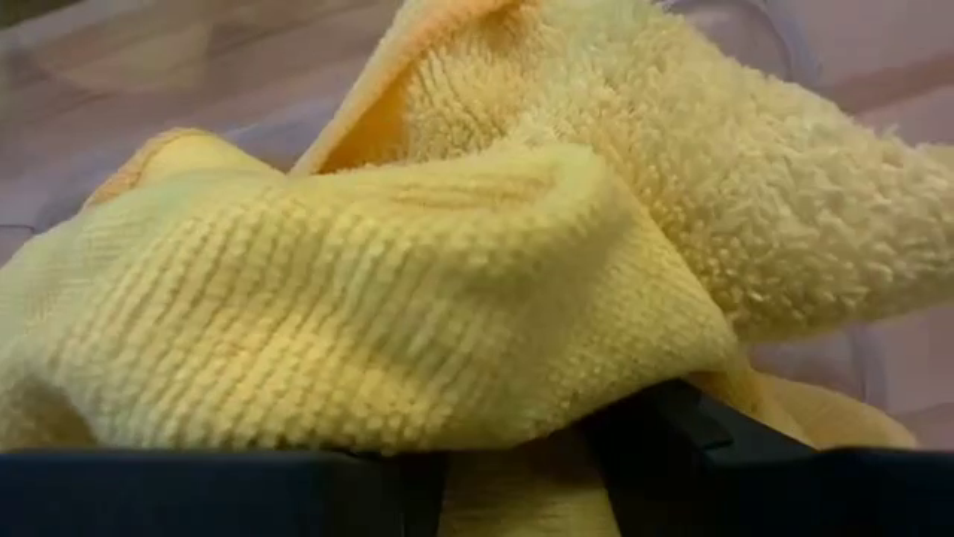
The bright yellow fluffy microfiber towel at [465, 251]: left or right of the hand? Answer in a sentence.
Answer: It's left for the bright yellow fluffy microfiber towel.
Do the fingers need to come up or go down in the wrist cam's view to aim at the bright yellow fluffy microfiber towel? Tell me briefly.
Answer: Needs to go up.
